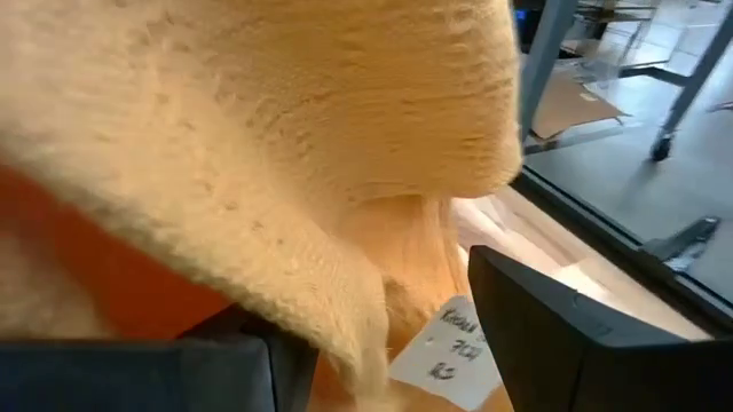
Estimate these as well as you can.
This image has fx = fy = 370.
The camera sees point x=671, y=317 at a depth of 22.9 cm.
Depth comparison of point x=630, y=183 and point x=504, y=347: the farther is point x=630, y=183.
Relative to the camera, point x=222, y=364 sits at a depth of 4.2 cm.
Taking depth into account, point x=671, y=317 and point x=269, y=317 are 27.0 cm apart.
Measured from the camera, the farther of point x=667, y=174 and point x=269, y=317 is point x=667, y=174.
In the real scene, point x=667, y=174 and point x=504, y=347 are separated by 240.8 cm, point to point.
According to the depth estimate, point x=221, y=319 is 6.4 cm from the camera.
